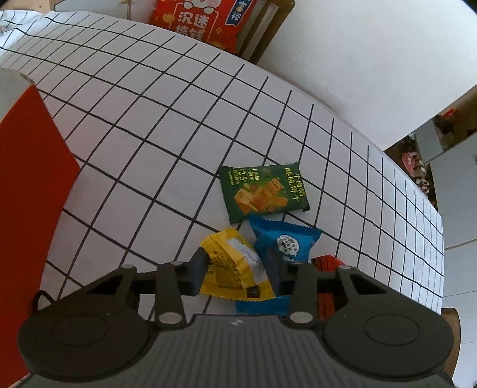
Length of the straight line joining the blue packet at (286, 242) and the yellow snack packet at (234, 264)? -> 49 mm
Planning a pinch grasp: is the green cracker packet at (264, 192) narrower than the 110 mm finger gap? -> yes
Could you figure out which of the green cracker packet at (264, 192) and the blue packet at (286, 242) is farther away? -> the green cracker packet
